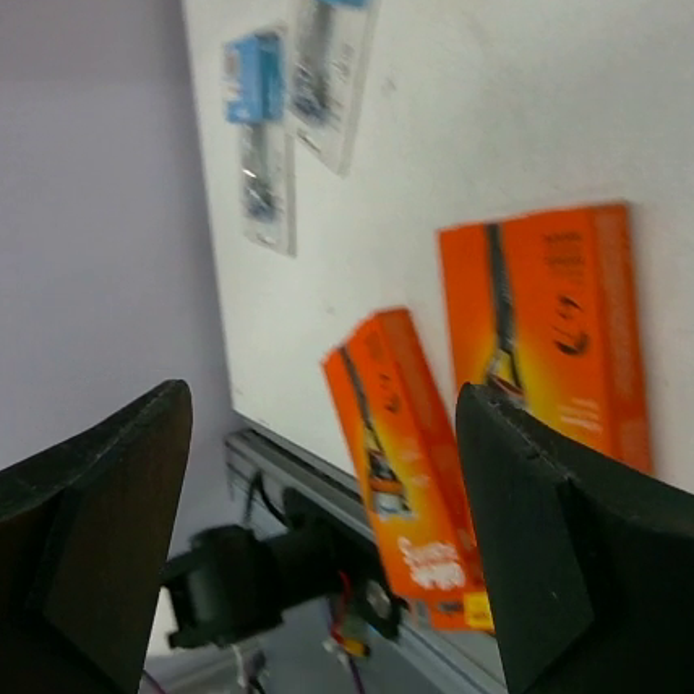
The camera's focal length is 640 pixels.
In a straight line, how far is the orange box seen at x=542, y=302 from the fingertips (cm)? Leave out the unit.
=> 16.7
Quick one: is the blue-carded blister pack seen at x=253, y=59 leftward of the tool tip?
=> yes
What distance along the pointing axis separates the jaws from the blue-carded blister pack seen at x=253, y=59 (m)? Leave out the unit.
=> 0.419
